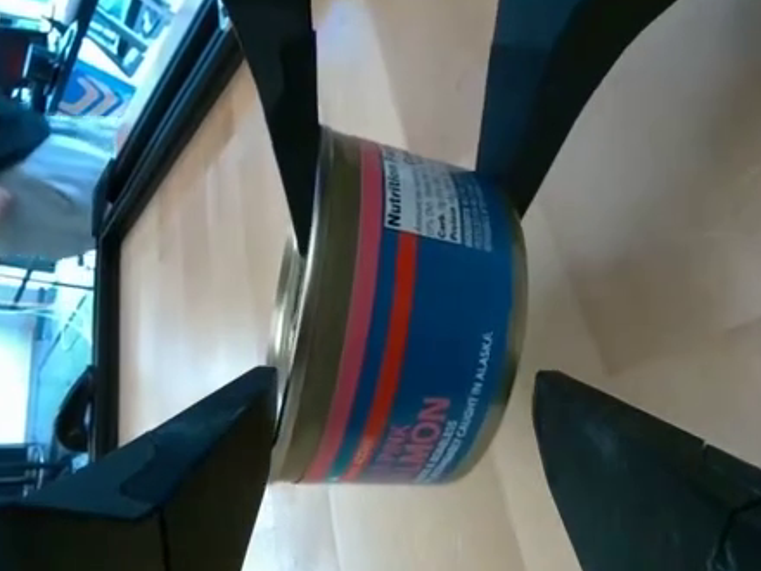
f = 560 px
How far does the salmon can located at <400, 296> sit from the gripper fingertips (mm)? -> 21 millimeters
